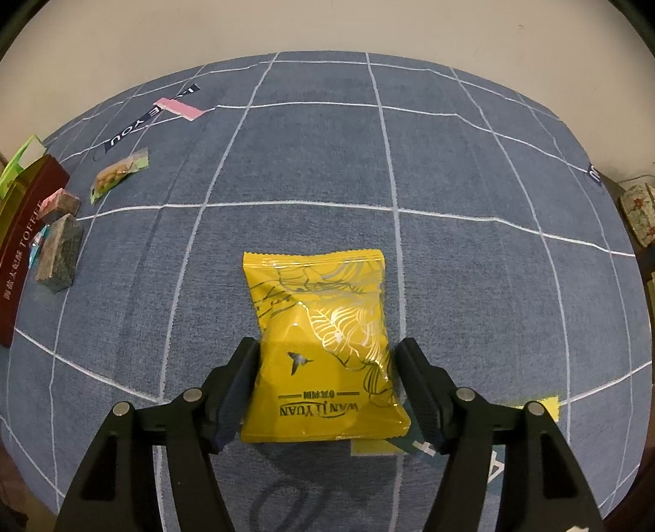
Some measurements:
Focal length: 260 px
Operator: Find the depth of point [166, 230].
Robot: 0.152 m
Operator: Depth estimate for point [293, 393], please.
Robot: 0.095 m
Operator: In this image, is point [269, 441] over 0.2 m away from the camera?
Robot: Nope
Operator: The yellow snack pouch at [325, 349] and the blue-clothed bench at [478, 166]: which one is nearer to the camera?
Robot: The yellow snack pouch
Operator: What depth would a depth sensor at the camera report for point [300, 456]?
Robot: 0.098 m
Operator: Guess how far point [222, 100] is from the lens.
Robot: 0.223 m
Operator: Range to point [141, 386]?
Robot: 0.108 m
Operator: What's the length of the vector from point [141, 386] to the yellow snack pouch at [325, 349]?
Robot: 0.110 m
